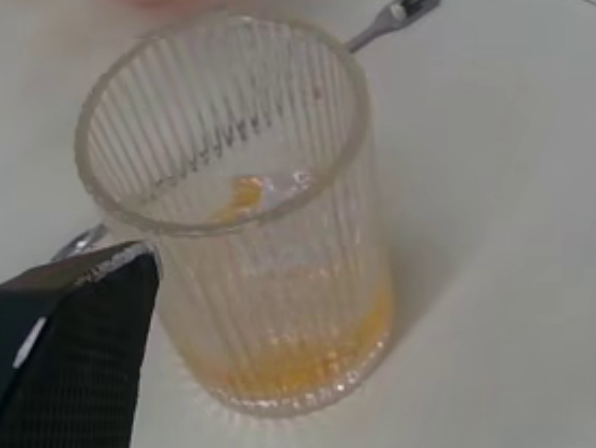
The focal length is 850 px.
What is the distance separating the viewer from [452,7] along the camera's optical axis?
345mm

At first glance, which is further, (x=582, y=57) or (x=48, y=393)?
(x=582, y=57)

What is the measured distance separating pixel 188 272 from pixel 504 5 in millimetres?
216

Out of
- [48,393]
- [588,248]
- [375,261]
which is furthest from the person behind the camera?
[588,248]

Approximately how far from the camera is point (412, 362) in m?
0.256

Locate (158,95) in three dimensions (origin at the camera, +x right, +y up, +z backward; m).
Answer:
(-0.035, 0.032, -0.216)

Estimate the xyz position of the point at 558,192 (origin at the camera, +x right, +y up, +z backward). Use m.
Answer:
(0.089, 0.011, -0.283)

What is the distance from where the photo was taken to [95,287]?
3.30 inches

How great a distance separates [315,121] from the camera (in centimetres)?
21.5

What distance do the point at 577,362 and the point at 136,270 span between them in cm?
18.6

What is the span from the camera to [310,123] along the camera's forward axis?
0.216 meters

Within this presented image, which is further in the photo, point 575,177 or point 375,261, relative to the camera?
point 575,177

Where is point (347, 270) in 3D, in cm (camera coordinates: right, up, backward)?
(1.2, -1.1, -20.6)

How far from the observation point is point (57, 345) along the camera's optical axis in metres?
0.075

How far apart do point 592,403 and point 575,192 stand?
7.6 centimetres

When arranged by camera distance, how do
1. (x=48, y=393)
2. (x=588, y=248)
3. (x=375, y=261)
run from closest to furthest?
(x=48, y=393), (x=375, y=261), (x=588, y=248)

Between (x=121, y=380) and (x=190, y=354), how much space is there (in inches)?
5.43

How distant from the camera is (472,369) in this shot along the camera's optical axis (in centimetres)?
25.1

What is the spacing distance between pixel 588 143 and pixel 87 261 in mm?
244

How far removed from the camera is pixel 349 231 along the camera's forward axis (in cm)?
19.7

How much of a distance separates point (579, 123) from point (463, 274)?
7.7 cm

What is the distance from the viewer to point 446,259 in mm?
273
